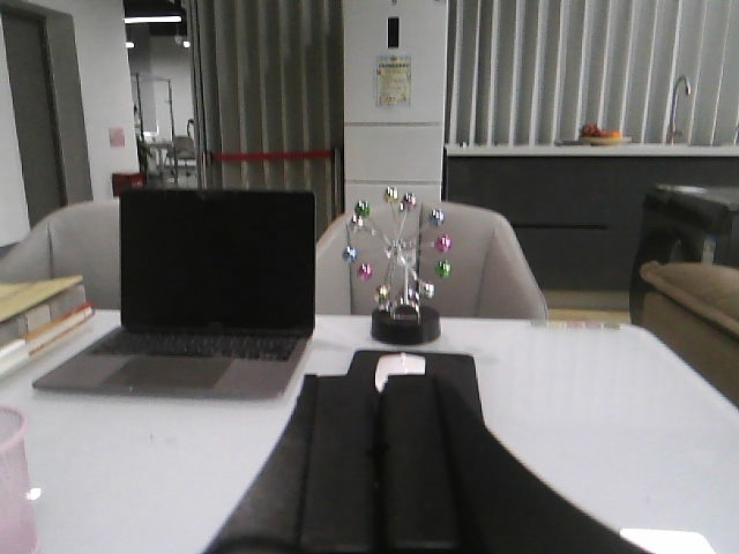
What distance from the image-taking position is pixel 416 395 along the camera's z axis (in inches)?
4.33

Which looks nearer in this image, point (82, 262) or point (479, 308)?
point (479, 308)

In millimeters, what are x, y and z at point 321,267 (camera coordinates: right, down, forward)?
(-79, 6, 1016)

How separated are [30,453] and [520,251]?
0.804m

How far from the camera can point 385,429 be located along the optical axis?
0.100 metres

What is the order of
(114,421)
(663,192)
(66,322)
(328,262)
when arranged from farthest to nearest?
(663,192)
(328,262)
(66,322)
(114,421)

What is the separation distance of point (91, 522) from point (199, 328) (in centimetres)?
42.4

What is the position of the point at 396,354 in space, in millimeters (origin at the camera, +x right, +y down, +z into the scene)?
(42, 125, 780)

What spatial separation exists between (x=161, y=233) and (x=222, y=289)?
125mm

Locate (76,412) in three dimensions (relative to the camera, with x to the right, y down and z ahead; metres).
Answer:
(-0.316, 0.163, 0.628)

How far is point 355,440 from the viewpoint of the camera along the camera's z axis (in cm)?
9.4

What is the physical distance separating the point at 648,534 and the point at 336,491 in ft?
1.505

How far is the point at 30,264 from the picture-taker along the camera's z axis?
1074mm

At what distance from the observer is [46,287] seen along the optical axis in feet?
2.750

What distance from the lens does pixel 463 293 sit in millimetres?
1063

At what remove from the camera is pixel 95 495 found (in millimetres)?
487

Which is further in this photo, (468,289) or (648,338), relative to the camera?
(468,289)

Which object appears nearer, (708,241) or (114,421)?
(114,421)

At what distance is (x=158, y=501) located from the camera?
0.481 m

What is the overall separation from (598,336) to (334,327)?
0.399 m

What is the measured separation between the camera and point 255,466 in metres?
0.527

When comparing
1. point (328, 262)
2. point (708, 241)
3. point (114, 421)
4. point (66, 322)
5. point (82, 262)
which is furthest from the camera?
point (708, 241)

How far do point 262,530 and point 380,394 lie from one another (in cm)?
4.5
